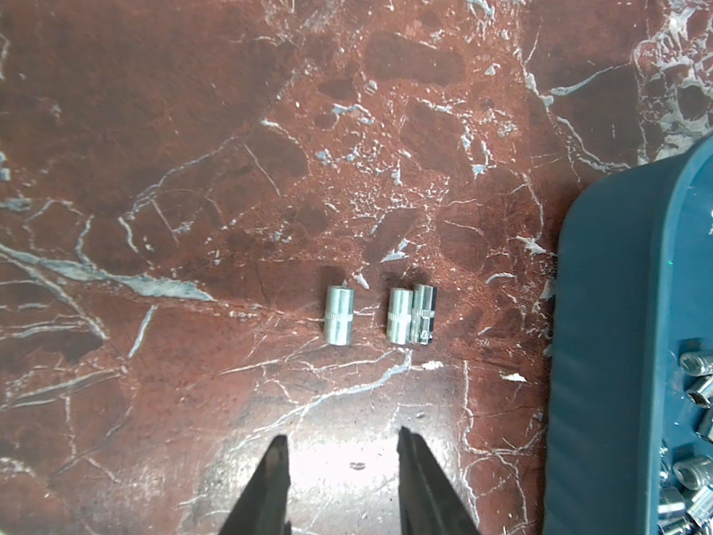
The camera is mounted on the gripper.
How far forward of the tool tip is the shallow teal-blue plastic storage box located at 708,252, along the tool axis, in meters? 0.135 meters
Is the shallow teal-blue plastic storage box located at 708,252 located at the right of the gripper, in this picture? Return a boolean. true
